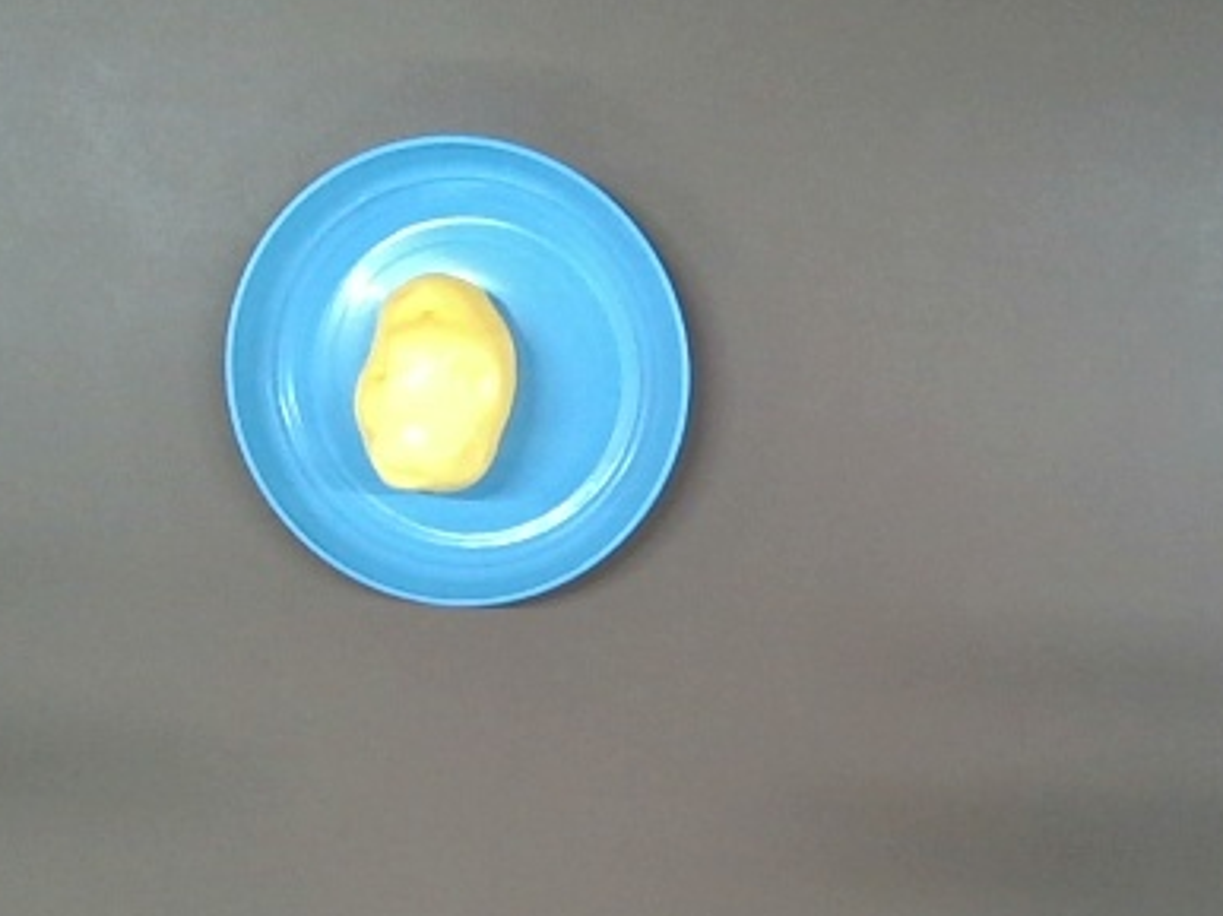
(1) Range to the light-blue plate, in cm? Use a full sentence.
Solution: The distance from the camera to the light-blue plate is 52.9 centimeters.
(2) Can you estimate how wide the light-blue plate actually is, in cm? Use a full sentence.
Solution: The width of the light-blue plate is 20.1 centimeters.
